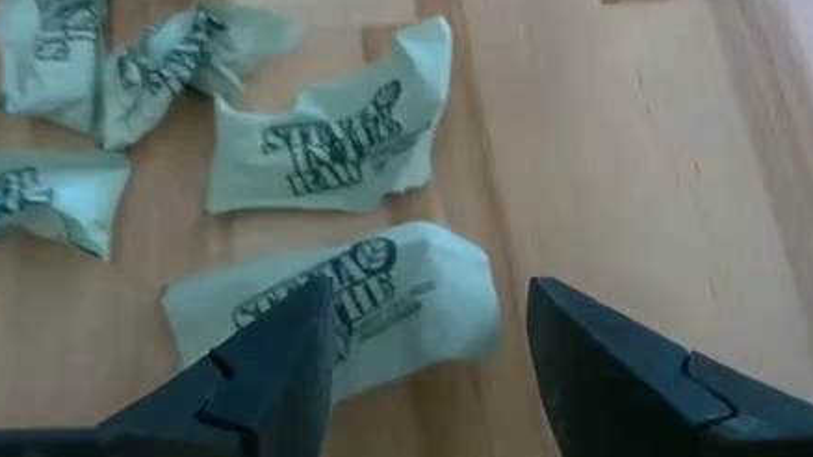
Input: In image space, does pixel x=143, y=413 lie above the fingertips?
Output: no
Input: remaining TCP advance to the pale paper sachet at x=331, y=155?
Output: around 22mm
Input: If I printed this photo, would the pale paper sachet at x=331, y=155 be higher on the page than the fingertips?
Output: yes
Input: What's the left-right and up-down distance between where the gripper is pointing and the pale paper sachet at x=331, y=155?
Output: left: 22mm, up: 23mm
